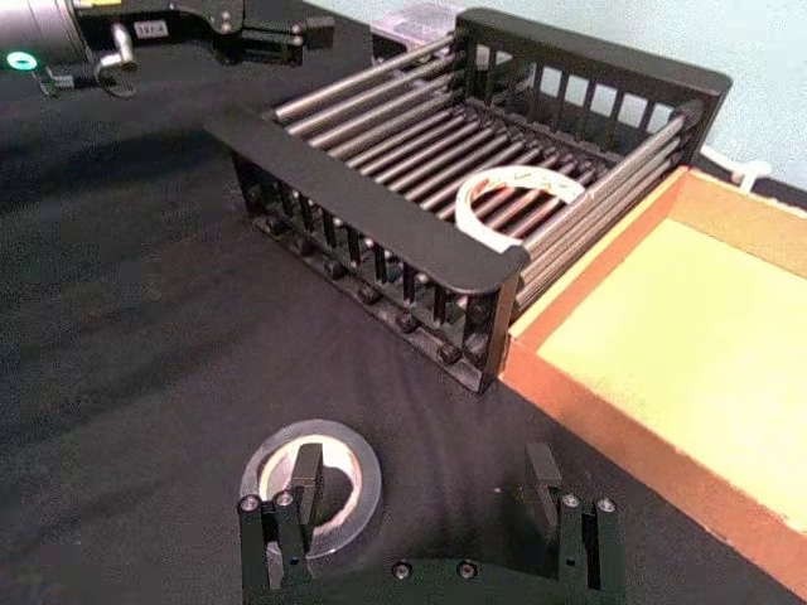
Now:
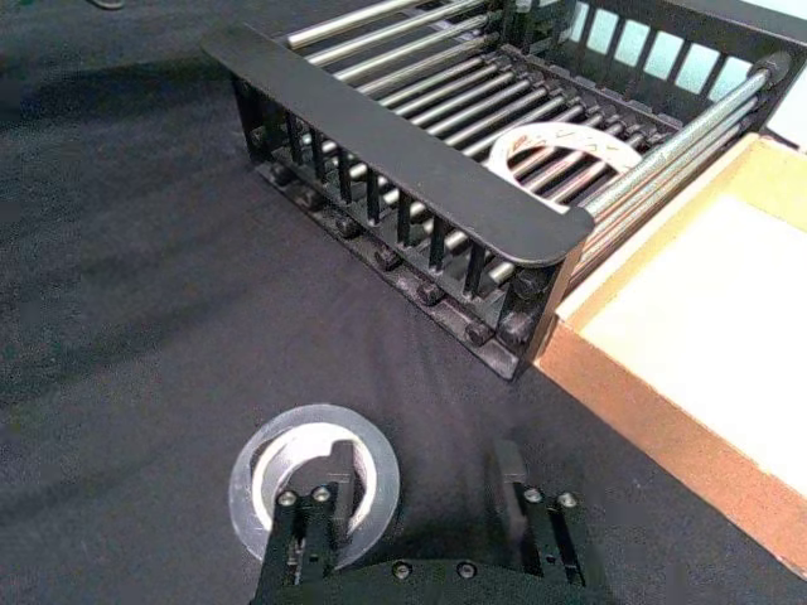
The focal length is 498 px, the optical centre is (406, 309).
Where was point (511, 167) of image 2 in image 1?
[475, 208]
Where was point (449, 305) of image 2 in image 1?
[424, 331]
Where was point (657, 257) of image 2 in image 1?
[607, 279]
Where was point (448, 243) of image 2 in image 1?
[420, 279]
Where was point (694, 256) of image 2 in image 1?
[640, 276]
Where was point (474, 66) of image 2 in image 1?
[444, 118]
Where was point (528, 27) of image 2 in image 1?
[489, 82]
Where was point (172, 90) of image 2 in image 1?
[177, 155]
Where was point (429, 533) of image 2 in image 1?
[410, 525]
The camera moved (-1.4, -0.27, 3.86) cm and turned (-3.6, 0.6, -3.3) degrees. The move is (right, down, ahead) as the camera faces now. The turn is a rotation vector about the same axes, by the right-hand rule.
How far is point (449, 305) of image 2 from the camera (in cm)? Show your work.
Match in image 1: (424, 331)
Lens distortion: small
Corrected for the turn = (424, 331) rotated by (3.6, -0.6, 3.3) degrees = (418, 301)
Parallax in x = 418 − 449 = -31 px
Pixels from centre = 418 − 406 = 12 px
Depth = (focal length × move right − pixels from centre × move ahead) / parallax = (498 × (-1.4) − 12 × 3.86) / (-31) = (-697.2 − 46.32) / (-31) = -743.52 / (-31) = 24.0 cm
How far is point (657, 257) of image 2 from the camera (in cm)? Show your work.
Match in image 1: (607, 279)
Lens distortion: small
Corrected for the turn = (607, 279) rotated by (3.6, -0.6, 3.3) degrees = (604, 259)
Parallax in x = 604 − 657 = -53 px
Pixels from centre = 604 − 406 = 198 px
Depth = (focal length × move right − pixels from centre × move ahead) / parallax = (498 × (-1.4) − 198 × 3.86) / (-53) = (-697.2 − 764.28) / (-53) = -1461.48 / (-53) = 27.6 cm
